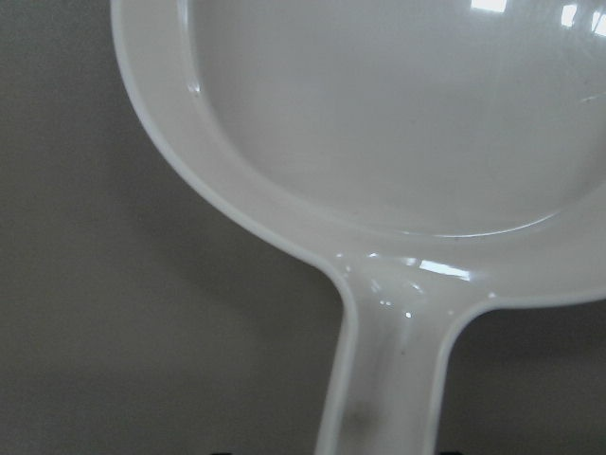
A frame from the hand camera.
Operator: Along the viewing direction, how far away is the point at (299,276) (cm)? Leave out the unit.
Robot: 18.7
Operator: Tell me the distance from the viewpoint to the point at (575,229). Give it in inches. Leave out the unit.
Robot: 7.3
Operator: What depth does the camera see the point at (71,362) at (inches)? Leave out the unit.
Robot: 7.5
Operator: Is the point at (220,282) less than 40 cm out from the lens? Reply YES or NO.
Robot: YES
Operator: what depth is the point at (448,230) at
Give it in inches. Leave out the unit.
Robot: 7.4
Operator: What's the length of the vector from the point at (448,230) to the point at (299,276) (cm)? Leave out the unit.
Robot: 6.6
